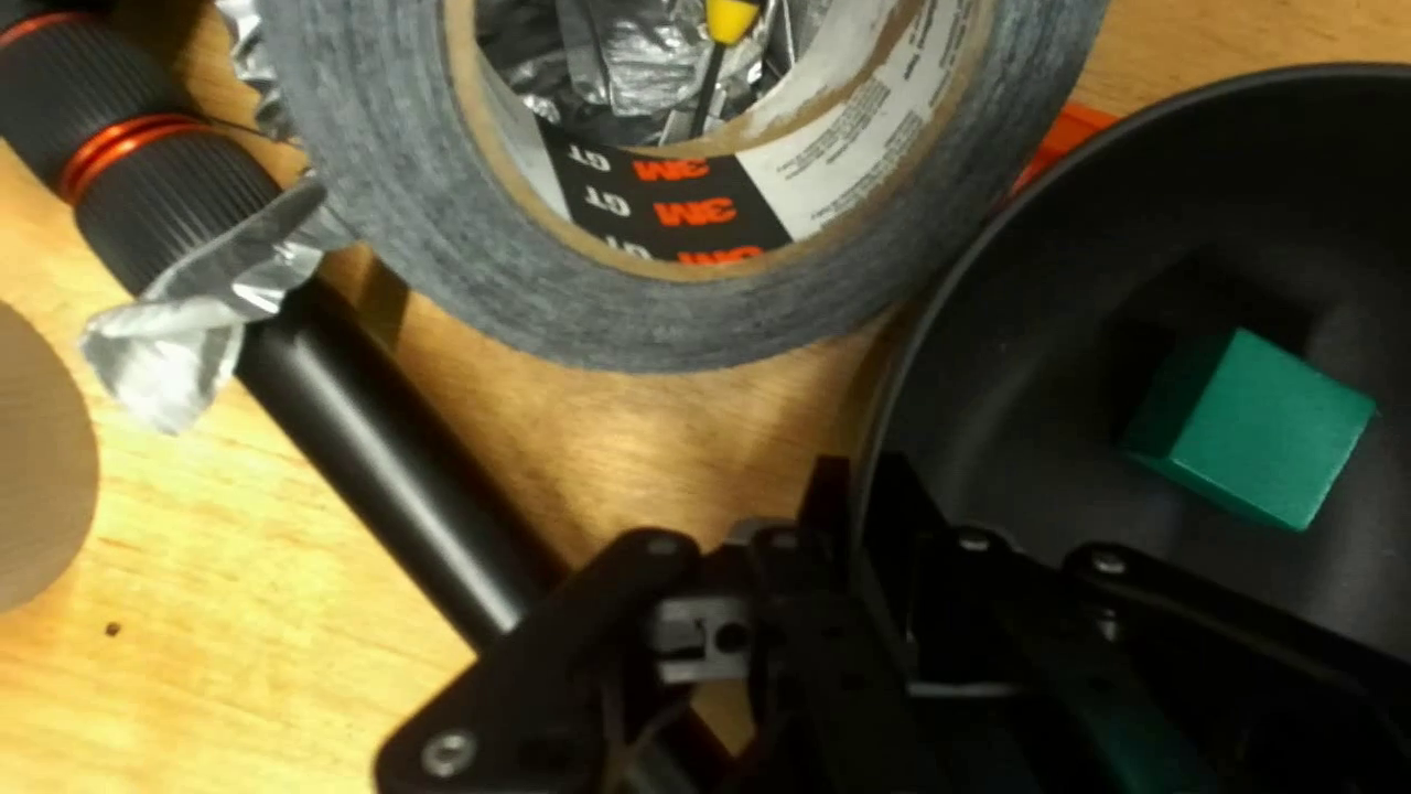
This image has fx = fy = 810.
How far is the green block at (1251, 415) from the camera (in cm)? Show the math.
Real span ≈ 3.4 cm
Opposite edges: (1205, 497), (1288, 351)
Span in the image = √((1288 − 1205)² + (497 − 351)²) = 168 px
Distance = focal length × real span ÷ span in the image = 810 × 3.4 ÷ 168 = 16.4 cm
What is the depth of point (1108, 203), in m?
0.16
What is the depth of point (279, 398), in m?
0.17
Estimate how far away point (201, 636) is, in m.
0.22
